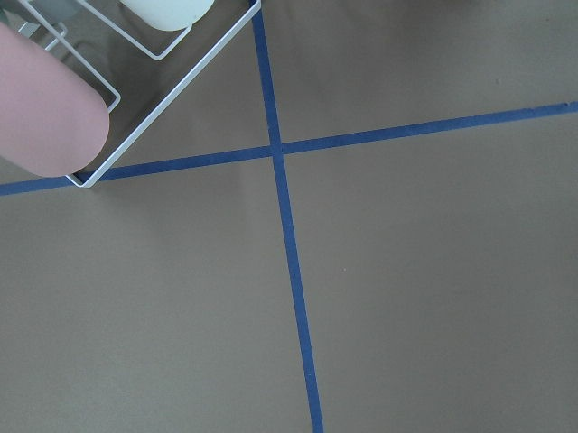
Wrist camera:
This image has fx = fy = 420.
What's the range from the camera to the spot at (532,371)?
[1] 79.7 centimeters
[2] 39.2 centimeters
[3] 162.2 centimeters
2
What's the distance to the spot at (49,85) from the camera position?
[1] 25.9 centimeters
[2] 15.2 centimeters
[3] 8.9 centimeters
1
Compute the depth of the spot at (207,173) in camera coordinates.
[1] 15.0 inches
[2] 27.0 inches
1
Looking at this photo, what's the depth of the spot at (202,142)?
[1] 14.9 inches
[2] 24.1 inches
1
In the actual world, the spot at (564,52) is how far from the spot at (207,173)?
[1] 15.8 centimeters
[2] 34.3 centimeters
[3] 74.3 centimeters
2
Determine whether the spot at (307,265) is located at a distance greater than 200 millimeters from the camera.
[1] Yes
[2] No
1
